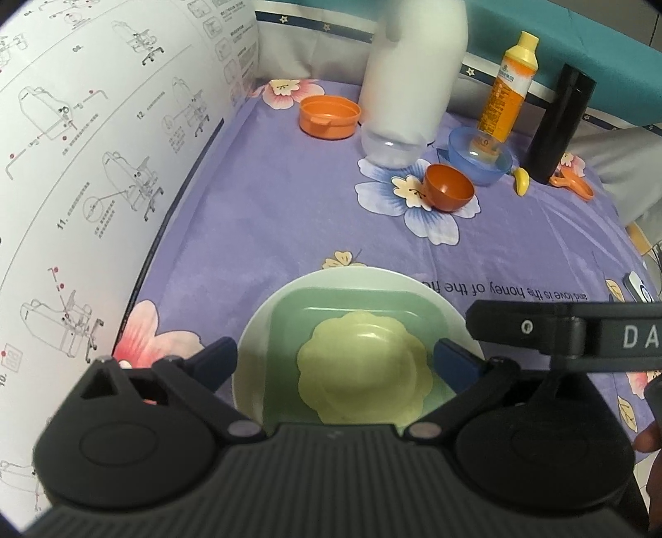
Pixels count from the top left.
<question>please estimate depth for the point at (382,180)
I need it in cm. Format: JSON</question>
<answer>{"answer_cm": 37.8}</answer>
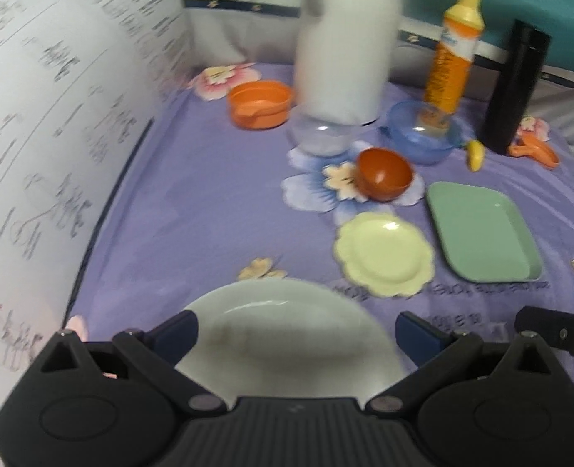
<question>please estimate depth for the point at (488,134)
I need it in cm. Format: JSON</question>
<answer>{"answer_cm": 42.1}</answer>
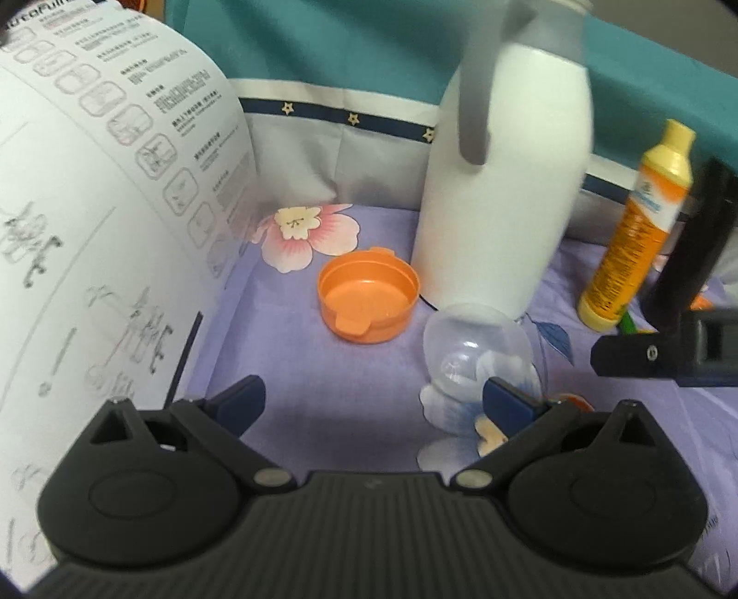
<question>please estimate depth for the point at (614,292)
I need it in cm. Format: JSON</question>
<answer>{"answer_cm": 29.2}</answer>
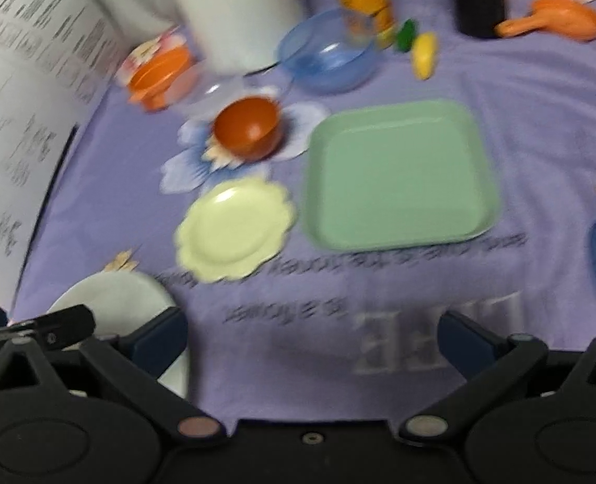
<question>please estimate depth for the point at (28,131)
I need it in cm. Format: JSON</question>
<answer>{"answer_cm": 41.7}</answer>
